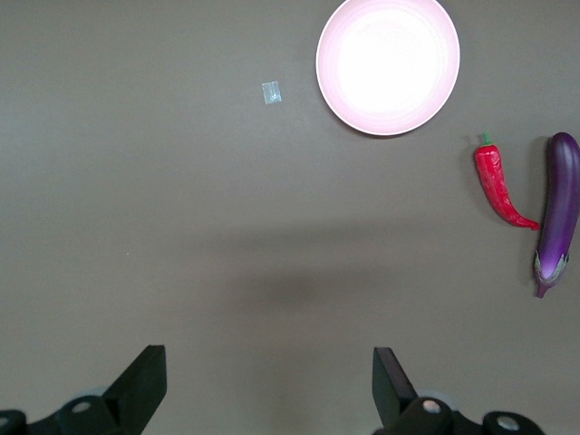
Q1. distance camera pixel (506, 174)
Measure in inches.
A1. roughly 20.8 inches

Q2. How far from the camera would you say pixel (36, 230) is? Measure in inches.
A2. roughly 22.7 inches

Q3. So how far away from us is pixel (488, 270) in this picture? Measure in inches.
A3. roughly 21.9 inches

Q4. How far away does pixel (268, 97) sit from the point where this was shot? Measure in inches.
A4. roughly 20.6 inches

